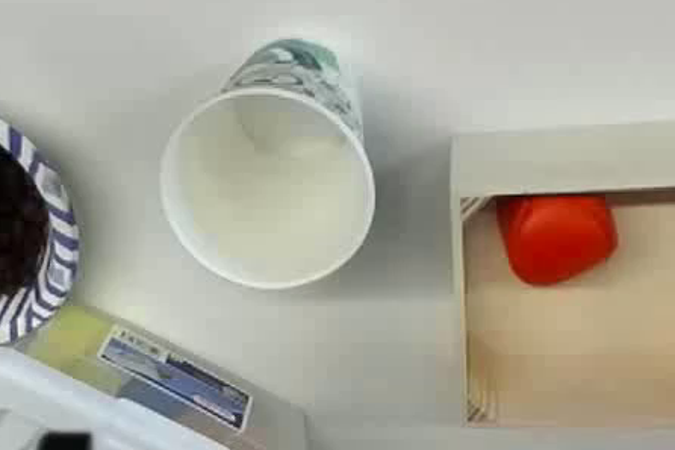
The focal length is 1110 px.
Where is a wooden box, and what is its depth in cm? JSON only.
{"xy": [616, 347], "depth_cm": 57.4}
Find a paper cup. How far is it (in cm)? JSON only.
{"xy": [267, 170], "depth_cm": 53.5}
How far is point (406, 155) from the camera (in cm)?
54.8
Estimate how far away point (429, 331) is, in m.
0.598
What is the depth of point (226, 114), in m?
0.521
